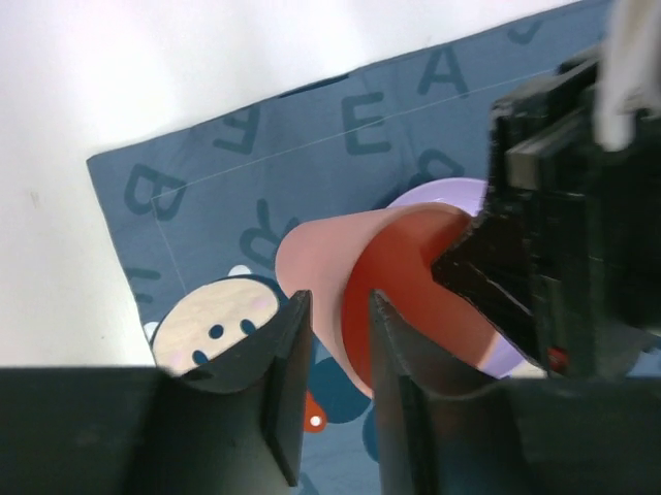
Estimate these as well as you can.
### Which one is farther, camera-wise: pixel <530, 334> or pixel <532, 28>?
Pixel <532, 28>.

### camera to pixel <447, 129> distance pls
394 mm.

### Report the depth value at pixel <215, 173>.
383 mm.

